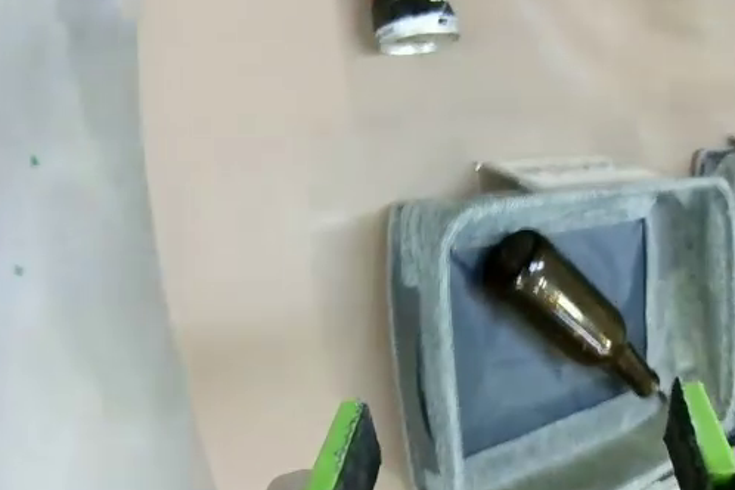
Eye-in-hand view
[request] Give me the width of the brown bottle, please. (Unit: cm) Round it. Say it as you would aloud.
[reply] Five centimetres
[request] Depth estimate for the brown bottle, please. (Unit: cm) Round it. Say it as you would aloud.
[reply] Thirty-seven centimetres
